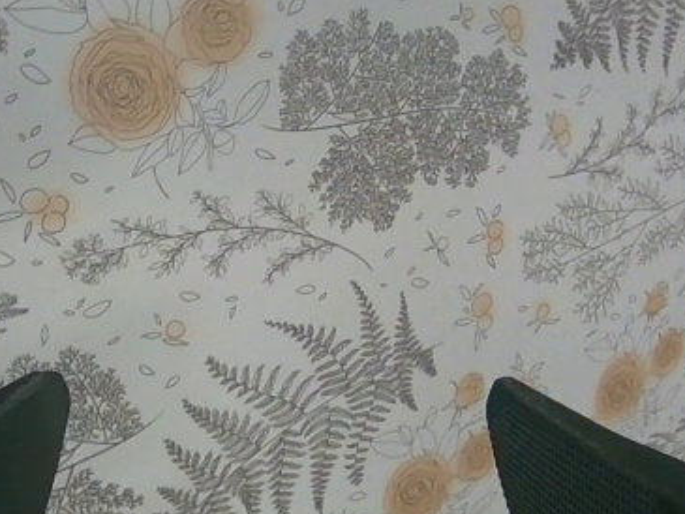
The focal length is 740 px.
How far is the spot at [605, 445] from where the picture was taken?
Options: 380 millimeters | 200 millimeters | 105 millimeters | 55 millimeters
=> 105 millimeters
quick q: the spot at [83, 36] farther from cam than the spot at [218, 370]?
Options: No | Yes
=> No
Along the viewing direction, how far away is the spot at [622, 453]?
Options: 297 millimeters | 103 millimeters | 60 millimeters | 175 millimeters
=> 103 millimeters
